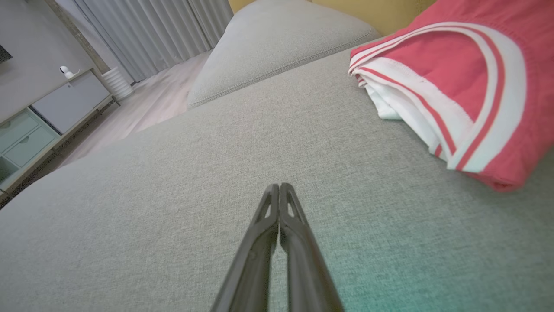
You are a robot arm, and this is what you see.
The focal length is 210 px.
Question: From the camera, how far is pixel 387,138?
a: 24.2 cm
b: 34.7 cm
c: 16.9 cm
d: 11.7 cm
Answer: c

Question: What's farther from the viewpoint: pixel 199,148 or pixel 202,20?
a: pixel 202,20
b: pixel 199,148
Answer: a

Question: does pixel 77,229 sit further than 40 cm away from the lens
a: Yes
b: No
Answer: b

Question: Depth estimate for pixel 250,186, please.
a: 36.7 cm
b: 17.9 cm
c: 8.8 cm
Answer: b

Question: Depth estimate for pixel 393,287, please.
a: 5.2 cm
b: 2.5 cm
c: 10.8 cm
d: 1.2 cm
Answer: c

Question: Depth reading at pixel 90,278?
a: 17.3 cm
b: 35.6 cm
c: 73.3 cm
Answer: a

